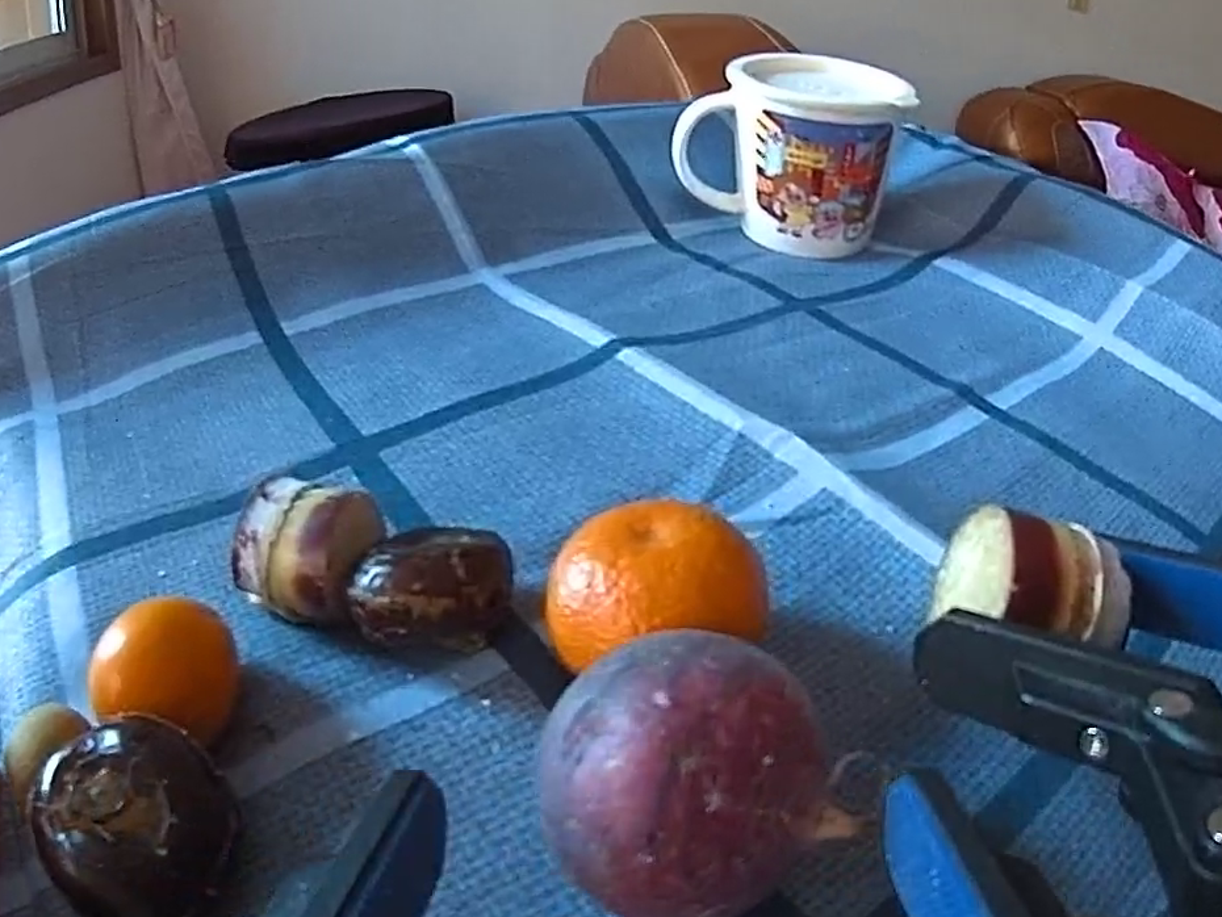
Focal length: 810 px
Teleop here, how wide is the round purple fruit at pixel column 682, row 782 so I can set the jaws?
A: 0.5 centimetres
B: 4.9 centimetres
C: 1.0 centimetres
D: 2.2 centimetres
B
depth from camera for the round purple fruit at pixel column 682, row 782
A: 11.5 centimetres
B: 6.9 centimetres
A
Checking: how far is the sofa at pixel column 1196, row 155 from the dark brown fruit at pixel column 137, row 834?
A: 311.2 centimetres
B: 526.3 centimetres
A
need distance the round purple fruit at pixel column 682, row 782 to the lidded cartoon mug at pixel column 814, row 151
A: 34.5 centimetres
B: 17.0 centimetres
A
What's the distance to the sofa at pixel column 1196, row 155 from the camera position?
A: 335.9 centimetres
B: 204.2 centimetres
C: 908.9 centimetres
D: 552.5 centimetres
B
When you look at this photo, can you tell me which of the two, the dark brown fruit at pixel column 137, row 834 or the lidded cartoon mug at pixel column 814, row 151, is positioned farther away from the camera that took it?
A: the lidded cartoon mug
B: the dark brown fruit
A
